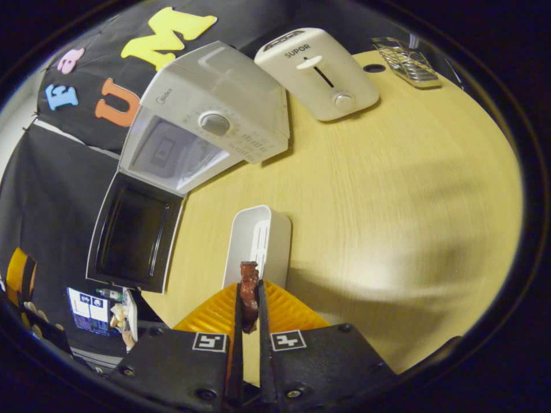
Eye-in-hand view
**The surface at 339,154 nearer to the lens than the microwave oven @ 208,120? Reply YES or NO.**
NO

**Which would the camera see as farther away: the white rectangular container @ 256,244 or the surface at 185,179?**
surface at 185,179

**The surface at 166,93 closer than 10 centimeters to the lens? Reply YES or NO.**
NO

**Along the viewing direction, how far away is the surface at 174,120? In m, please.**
0.196

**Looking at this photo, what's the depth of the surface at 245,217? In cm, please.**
23.5

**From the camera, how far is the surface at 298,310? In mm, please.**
98

